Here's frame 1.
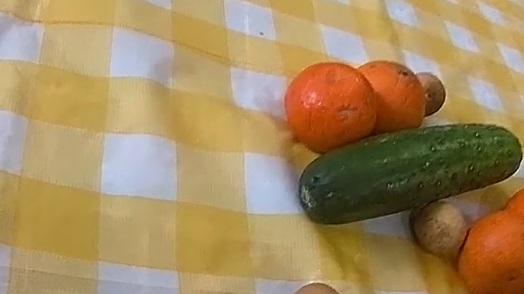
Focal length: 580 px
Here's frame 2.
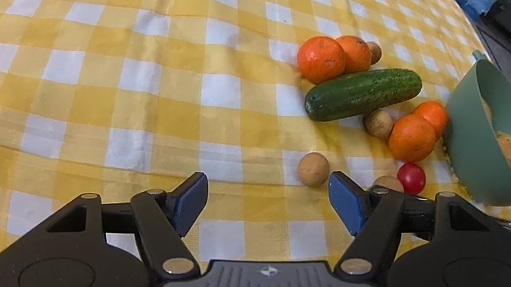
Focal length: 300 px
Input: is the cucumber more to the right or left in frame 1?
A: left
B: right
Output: B
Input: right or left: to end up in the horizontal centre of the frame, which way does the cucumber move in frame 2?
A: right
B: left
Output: B
